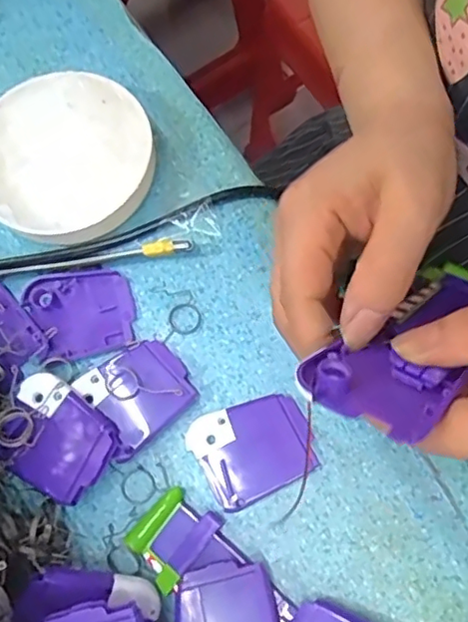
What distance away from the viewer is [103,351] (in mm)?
340

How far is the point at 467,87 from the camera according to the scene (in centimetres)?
27.9

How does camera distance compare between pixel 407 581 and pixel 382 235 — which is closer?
pixel 382 235

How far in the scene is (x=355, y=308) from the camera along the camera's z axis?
0.23 meters

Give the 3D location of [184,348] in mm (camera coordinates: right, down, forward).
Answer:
(-29, 22, 340)

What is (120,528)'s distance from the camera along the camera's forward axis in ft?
1.03

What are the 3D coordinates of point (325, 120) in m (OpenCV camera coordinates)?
(0.083, -0.172, 0.534)

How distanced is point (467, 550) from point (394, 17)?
0.27m

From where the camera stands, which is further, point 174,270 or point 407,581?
point 174,270

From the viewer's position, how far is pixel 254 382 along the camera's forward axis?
1.087 feet

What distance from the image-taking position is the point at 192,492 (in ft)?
1.04

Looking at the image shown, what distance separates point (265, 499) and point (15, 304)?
0.601ft

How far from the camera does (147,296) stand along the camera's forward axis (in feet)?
1.14

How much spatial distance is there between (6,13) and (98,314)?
0.769ft

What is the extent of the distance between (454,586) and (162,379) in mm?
184

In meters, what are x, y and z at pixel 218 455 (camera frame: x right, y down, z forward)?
(-0.008, 0.077, 0.315)

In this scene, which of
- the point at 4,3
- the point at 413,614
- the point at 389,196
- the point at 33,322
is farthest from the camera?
the point at 4,3

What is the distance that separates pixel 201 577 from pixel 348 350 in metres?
0.14

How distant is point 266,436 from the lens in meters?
0.32

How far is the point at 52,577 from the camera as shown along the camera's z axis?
276 mm

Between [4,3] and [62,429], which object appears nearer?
[62,429]

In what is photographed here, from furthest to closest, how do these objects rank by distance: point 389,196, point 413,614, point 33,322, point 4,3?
point 4,3 → point 33,322 → point 413,614 → point 389,196

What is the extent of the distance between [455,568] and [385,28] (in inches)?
10.79
